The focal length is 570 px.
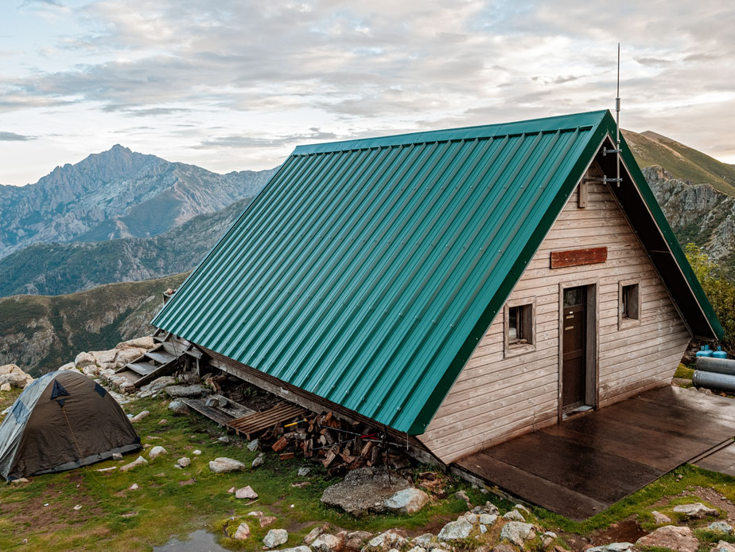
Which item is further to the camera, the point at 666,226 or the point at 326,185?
the point at 326,185

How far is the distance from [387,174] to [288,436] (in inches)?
243

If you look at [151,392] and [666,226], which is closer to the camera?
[666,226]

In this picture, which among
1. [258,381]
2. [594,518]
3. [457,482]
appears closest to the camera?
[594,518]

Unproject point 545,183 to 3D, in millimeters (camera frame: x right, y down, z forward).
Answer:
(2926, -1519, 9260)

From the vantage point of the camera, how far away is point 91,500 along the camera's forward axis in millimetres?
9298

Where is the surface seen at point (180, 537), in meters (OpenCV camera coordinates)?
(-2.55, 3.55, 7.79)

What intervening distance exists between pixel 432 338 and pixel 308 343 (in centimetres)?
287

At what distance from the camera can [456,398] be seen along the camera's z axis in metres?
8.70

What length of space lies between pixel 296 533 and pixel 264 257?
7984 mm

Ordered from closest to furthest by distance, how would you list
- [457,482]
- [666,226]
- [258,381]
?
[457,482] < [666,226] < [258,381]

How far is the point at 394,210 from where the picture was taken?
11.7 meters

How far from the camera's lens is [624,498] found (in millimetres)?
7633

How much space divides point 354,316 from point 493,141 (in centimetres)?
457

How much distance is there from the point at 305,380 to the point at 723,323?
12.7 metres

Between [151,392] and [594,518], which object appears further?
[151,392]

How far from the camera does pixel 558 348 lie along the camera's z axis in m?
10.2

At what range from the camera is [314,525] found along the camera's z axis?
25.3 feet

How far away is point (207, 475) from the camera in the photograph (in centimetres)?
991

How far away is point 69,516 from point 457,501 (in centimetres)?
590

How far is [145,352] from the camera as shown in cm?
1914

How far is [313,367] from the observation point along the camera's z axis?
389 inches

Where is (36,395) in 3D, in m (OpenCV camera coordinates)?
(-6.31, 2.27, 10.97)
